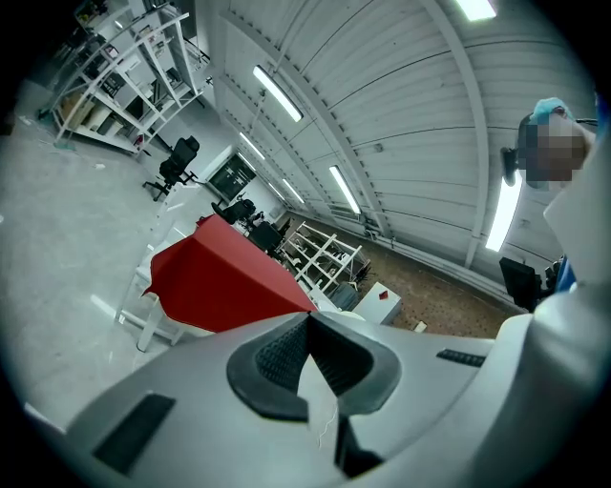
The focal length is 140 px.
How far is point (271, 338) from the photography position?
0.07 m

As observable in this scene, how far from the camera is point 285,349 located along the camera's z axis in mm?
78

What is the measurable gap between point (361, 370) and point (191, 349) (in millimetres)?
88

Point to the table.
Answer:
(225, 287)

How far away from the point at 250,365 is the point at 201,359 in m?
0.02

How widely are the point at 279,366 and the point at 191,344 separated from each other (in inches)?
2.06

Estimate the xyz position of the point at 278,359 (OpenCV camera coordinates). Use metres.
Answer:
(-0.017, 0.069, 0.072)

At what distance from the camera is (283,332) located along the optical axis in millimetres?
79

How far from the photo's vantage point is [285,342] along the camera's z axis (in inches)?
3.09

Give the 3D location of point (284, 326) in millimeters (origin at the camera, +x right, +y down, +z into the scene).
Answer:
(-14, 53, 85)

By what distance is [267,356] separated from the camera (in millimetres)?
64

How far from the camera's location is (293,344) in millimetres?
86

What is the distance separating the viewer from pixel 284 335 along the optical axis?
7.8cm

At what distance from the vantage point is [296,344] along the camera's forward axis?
8.9cm
